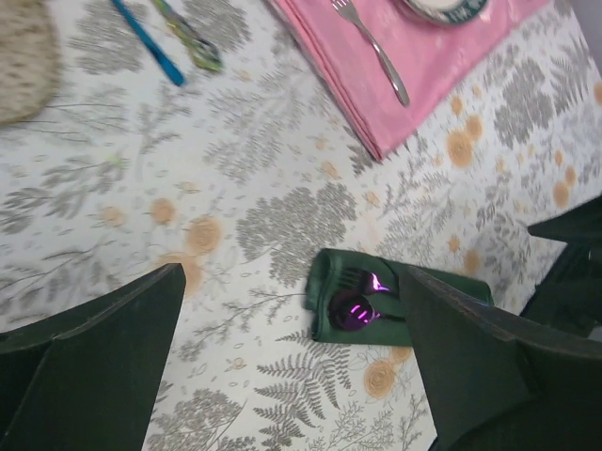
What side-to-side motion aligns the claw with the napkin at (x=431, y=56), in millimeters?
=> 162 mm right
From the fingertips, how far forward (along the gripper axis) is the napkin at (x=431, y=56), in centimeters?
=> 35.2 cm
